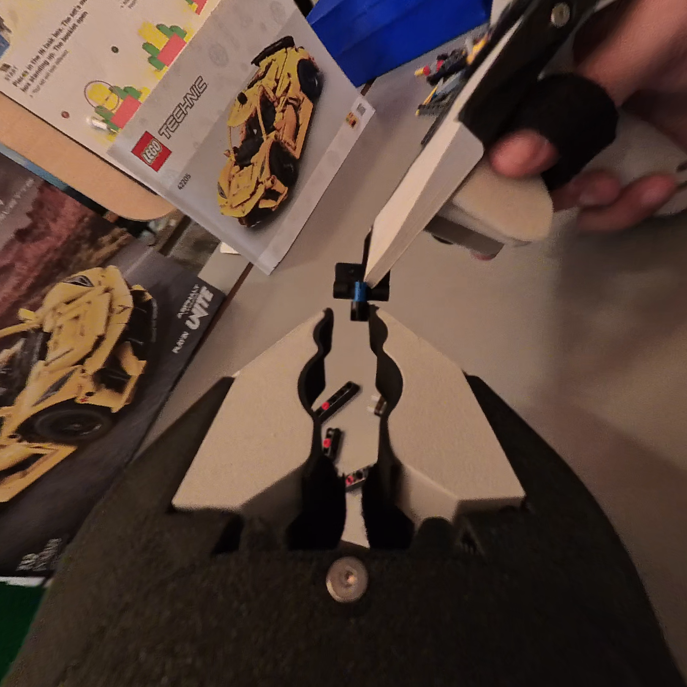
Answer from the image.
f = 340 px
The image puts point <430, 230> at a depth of sixteen centimetres.
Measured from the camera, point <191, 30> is thirty-eight centimetres away.
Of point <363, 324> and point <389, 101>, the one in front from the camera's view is point <363, 324>.
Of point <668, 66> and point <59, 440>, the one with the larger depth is point <59, 440>.
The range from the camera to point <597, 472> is fifteen centimetres.
